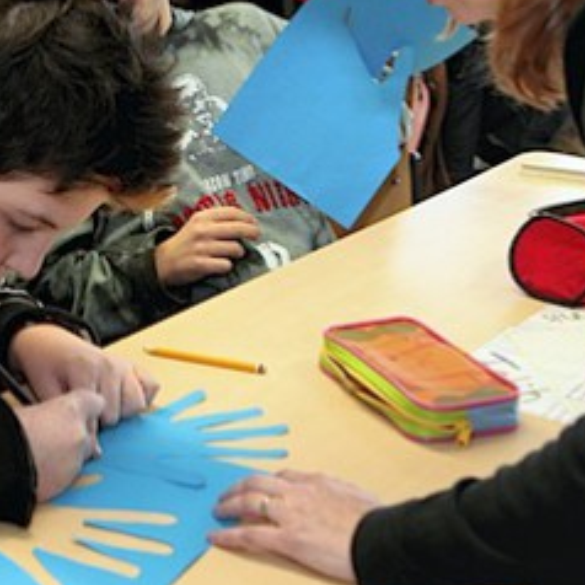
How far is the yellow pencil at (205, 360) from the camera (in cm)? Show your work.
Edge pixels: (144, 349), (266, 369)
Actual size parallel to the image plane ≈ 12.4 cm
Size in the image = √((266 - 144)² + (369 - 349)²) = 124 px
Focal length ≈ 1420 px
Distance = focal length · actual size / size in the image = 1420 · 12.4 / 124 = 142.0 cm
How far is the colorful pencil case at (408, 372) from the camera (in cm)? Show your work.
Edge pixels: (332, 325), (497, 434)
Actual size parallel to the image plane ≈ 18.4 cm
Size in the image = √((497 - 332)² + (434 - 325)²) = 198 px
Distance = focal length · actual size / size in the image = 1420 · 18.4 / 198 = 132.0 cm
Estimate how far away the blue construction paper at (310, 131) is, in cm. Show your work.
Edge pixels: (254, 64), (398, 164)
Actual size parallel to the image plane ≈ 20.1 cm
Size in the image = √((398 - 254)² + (164 - 64)²) = 175 px
Distance = focal length · actual size / size in the image = 1420 · 20.1 / 175 = 163.1 cm
